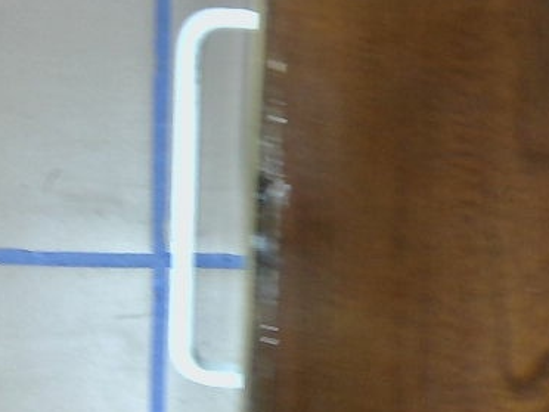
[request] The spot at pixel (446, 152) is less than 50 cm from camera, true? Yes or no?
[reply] Yes
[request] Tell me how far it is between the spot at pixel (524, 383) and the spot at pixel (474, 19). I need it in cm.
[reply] 14.1 cm
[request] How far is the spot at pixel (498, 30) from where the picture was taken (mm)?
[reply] 245 mm
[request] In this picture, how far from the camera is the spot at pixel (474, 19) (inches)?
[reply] 9.6 in
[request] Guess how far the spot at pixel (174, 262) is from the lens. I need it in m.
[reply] 0.466 m
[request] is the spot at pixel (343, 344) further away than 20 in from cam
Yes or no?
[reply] No
